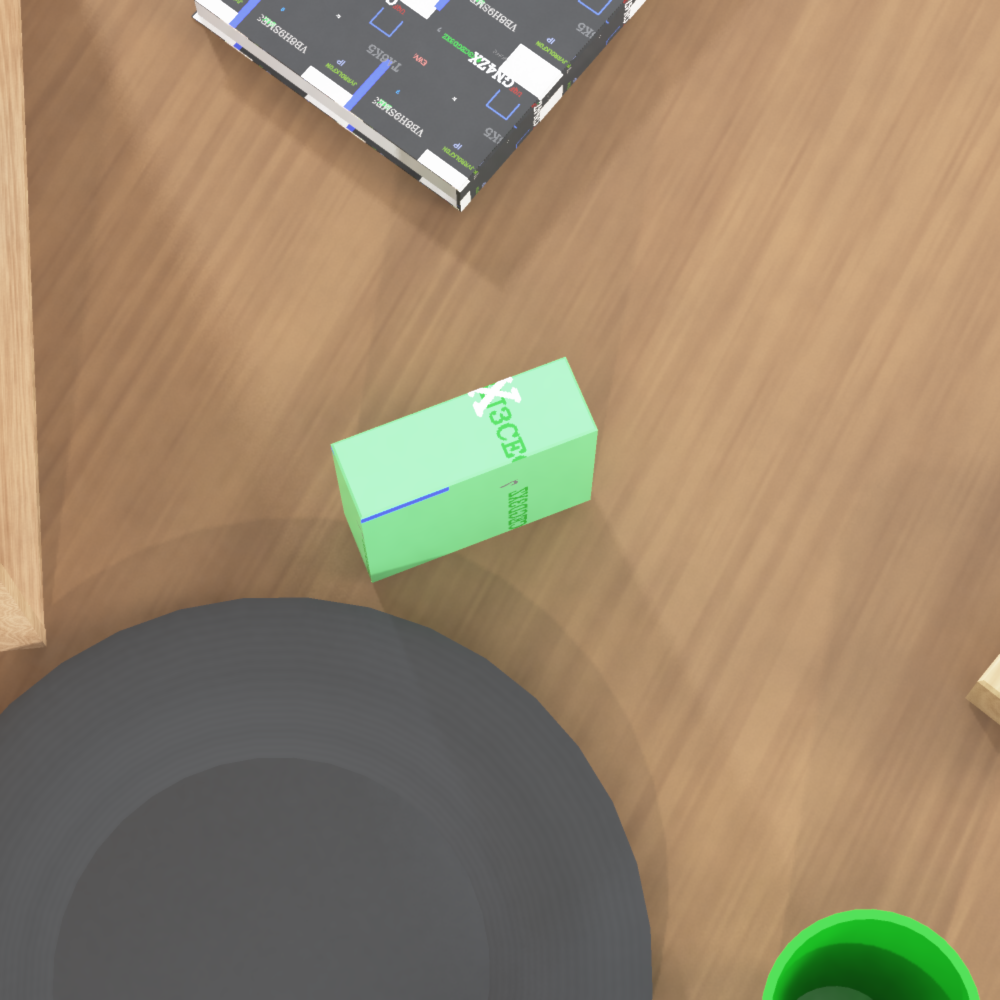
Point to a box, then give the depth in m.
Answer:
(467, 469), 0.800 m

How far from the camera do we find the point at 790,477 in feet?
2.881

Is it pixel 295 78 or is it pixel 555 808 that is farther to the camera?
pixel 295 78

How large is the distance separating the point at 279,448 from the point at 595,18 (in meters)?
0.203

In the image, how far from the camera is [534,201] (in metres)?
0.913

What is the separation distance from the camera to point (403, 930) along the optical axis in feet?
2.698

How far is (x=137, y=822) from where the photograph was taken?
0.834 meters

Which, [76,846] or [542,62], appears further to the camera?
[542,62]

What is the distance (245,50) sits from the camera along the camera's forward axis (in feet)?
3.058

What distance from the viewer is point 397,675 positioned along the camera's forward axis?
0.841m

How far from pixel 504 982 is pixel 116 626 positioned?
18.6cm

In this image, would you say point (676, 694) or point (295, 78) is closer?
point (676, 694)

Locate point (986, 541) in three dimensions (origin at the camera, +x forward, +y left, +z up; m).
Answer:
(0.870, -0.174, -0.015)

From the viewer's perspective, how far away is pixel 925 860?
2.736 feet

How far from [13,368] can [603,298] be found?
8.58 inches

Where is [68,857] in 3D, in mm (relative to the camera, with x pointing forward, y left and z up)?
(828, 147, -122)

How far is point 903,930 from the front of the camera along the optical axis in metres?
0.746

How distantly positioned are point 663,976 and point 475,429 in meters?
0.196
